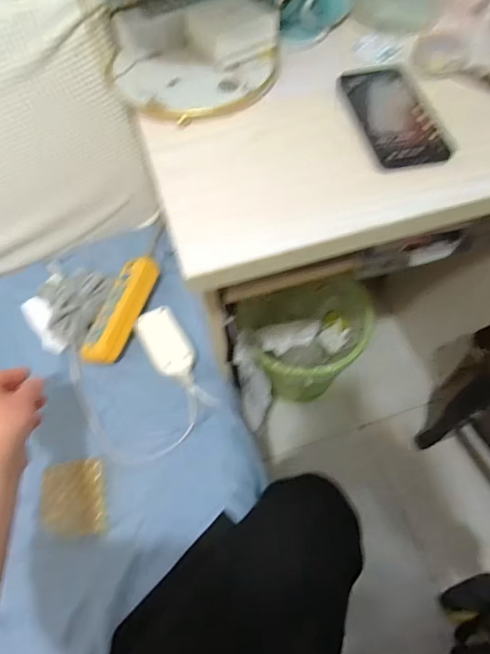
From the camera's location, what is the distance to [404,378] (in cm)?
114.4

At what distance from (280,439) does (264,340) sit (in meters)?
0.24

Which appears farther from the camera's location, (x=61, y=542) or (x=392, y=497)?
(x=392, y=497)

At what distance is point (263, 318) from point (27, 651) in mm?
739

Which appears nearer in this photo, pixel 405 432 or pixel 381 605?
pixel 381 605

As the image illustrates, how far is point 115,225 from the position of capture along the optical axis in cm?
69.3

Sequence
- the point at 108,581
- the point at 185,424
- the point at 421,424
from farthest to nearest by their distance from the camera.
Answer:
the point at 421,424
the point at 185,424
the point at 108,581

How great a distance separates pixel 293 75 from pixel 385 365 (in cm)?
84.4

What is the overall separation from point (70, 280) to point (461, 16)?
25.32 inches

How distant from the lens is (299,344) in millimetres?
983

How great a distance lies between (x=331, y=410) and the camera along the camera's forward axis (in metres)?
1.06

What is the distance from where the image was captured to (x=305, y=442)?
1059 mm

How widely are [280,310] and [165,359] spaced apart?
1.570 feet

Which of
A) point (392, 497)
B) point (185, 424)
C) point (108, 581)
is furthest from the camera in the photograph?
point (392, 497)

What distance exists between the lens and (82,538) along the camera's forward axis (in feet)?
1.74

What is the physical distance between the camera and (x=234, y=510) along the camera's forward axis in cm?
53.5

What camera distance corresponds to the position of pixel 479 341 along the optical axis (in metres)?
0.69

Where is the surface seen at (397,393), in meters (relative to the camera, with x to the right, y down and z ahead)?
(0.397, 0.172, 1.165)

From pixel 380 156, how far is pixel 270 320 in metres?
0.66

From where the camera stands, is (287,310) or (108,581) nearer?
(108,581)

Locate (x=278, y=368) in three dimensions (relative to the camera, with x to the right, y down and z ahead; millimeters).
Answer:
(62, 76, 827)

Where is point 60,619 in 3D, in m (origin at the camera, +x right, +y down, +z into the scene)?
(-0.205, 0.324, 0.498)

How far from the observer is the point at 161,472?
0.56 metres
